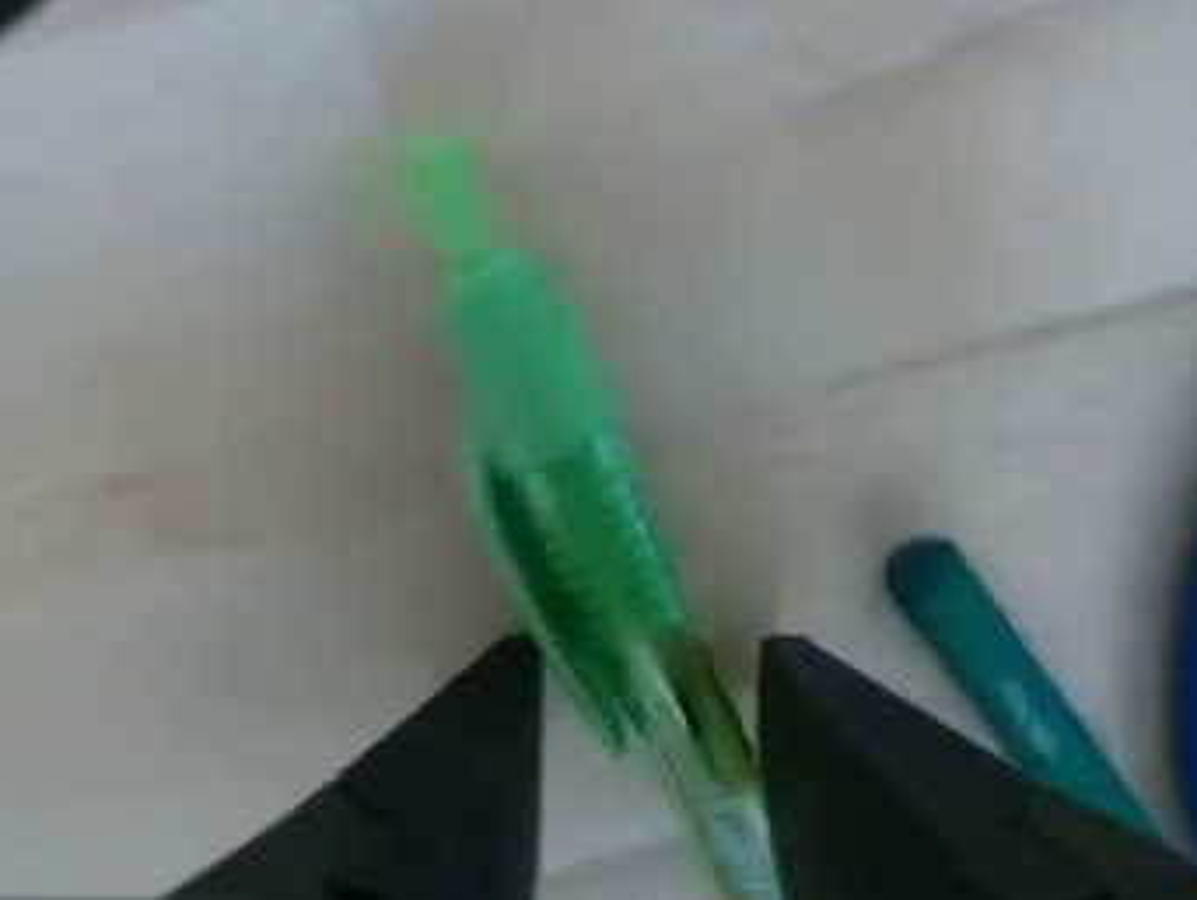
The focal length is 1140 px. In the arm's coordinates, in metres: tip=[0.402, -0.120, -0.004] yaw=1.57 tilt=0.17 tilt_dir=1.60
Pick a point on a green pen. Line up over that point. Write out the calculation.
Green pen: pixel (565, 523)
Spot straight below the gripper: (658, 697)
Error right in the image ≈ -0.010 m
Error up in the image ≈ 0.021 m
Image right, in the arm's axes = (cos(yaw), sin(yaw)) = (cos(1.57), sin(1.57)) = (0.001, 1.000)
Image up, in the arm's axes = (-sin(yaw), cos(yaw)) = (-1.000, 0.001)
Move = error right × image right + error up × image up = -0.010 × (0.001, 1.000) + 0.021 × (-1.000, 0.001) = (-0.021, -0.010) m
New position = tip + move = (0.402, -0.120) + (-0.021, -0.010) = (0.381, -0.130) m
Length of the move = √((-0.021)² + (-0.010)²) = 0.023 m
Lined up before moving (within 0.02 m)? 0.023 ≥ 0.02, so no
